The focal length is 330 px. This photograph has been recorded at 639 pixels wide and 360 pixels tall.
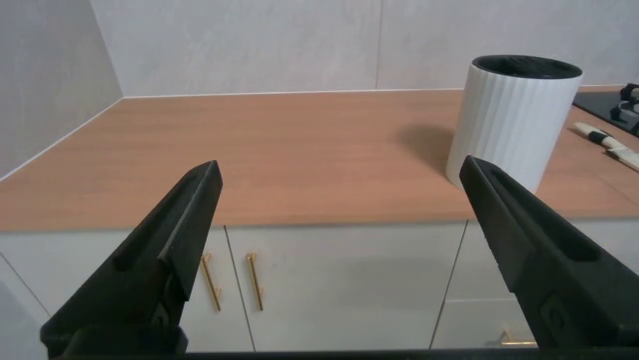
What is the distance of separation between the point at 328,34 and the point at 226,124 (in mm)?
366

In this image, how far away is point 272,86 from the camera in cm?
92.8

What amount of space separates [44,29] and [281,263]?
69.9 centimetres

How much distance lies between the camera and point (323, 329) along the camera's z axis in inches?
26.62

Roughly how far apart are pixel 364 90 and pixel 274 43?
0.933 feet

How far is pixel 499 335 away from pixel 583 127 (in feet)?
1.576

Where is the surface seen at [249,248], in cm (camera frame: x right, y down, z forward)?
(-10.8, 9.9, 50.0)

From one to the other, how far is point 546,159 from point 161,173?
617 mm

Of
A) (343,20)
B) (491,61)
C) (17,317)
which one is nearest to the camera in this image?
(491,61)

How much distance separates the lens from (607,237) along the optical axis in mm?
527

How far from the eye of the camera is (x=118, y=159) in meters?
0.625

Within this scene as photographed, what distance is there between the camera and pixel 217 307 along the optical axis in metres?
0.590

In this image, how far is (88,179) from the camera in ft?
1.857

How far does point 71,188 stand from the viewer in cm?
54.7

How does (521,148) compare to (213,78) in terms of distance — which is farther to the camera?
(213,78)

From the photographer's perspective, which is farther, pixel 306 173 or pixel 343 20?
pixel 343 20

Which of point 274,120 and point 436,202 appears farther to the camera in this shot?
point 274,120

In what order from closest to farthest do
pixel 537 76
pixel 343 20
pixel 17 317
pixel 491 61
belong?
pixel 537 76, pixel 491 61, pixel 17 317, pixel 343 20

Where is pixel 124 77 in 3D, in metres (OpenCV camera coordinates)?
(-0.541, -0.295, 0.895)

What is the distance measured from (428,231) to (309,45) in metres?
0.612

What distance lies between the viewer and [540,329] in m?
0.085

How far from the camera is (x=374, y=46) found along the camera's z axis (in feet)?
2.876

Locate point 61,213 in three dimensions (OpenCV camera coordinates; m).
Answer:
(-0.394, 0.045, 0.491)
